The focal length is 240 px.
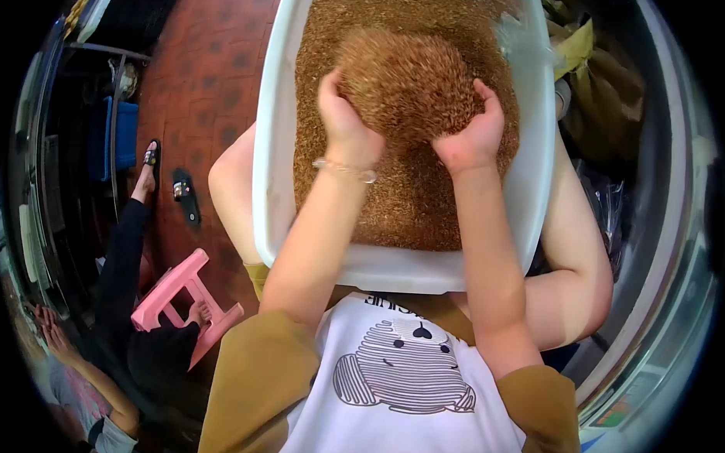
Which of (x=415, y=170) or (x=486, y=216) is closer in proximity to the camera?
(x=486, y=216)

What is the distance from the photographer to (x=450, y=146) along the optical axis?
239mm

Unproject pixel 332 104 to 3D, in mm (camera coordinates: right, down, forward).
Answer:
(-30, -125, 221)

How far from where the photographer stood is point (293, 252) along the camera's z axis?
24.8cm

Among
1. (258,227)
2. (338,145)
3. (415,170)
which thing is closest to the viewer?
(338,145)

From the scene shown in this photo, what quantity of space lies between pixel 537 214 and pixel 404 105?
245 millimetres

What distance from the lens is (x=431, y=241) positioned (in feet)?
1.24

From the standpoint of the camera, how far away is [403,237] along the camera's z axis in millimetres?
380

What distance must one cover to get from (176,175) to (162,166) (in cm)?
10.8

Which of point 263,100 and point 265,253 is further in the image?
point 265,253

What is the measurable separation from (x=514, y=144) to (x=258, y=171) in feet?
1.27

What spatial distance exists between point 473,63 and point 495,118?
0.13m

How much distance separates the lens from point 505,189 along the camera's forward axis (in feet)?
1.16

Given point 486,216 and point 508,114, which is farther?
point 508,114

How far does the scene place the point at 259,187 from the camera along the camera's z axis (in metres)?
0.28

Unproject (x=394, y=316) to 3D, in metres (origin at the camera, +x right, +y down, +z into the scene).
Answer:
(0.044, 0.124, 0.310)

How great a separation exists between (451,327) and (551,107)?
38.4cm

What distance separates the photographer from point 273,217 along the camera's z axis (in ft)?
1.01

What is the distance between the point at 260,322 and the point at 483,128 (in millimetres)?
315

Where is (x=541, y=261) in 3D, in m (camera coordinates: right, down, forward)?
(0.360, 0.074, 0.377)

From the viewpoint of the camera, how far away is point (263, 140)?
0.26m

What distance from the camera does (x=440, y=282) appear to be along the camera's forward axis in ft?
1.01

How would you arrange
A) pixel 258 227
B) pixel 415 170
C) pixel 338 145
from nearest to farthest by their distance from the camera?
pixel 338 145, pixel 258 227, pixel 415 170
